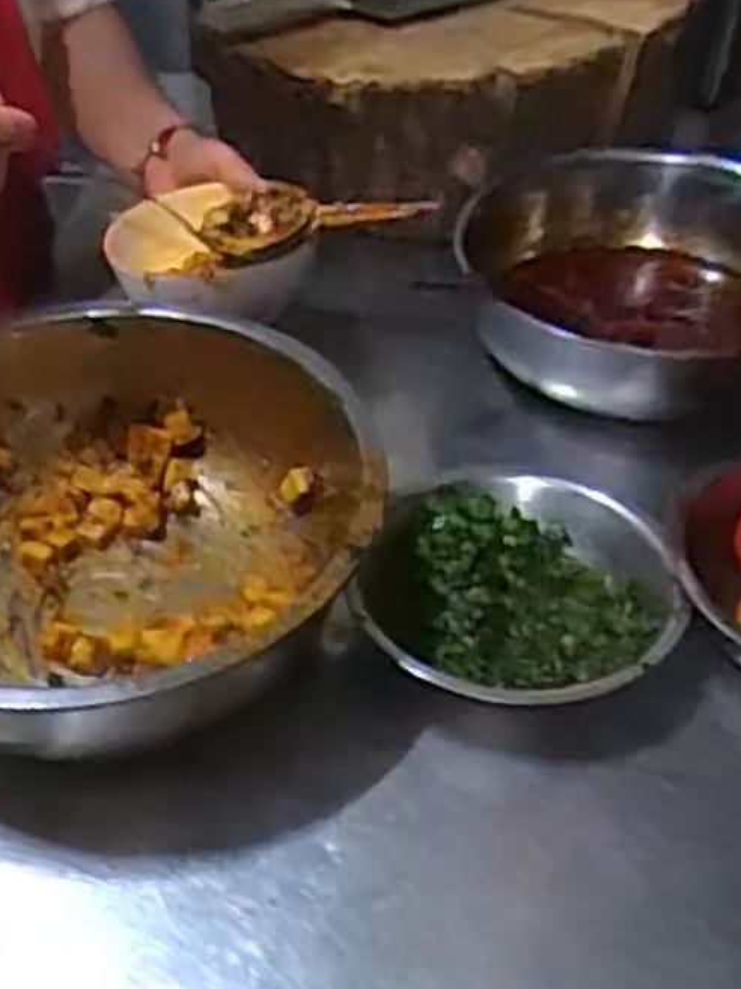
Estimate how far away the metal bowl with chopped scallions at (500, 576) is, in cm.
61.5
